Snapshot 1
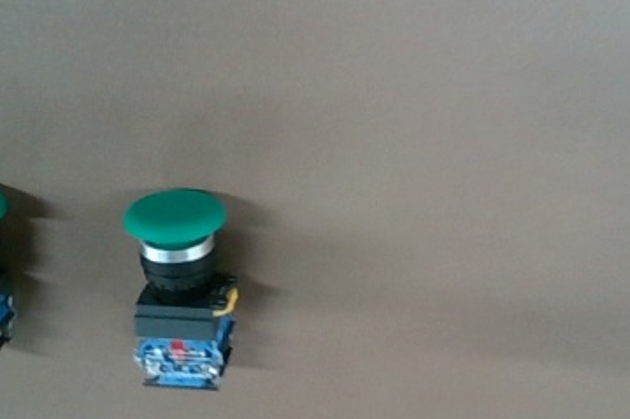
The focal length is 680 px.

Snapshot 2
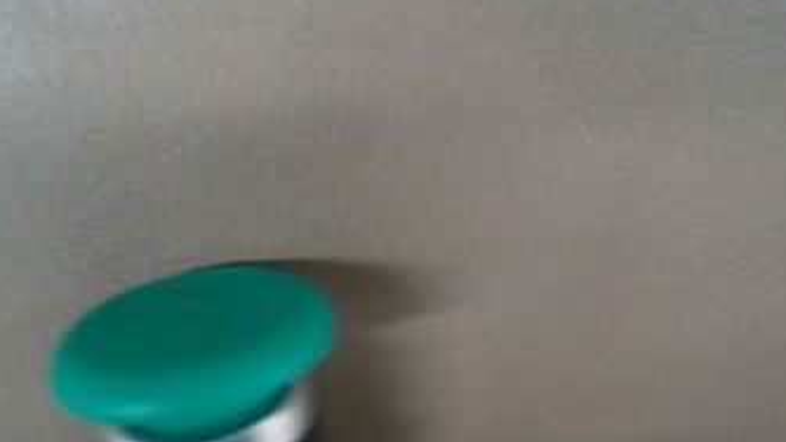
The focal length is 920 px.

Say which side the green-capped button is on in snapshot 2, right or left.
left
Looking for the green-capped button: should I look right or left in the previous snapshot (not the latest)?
left
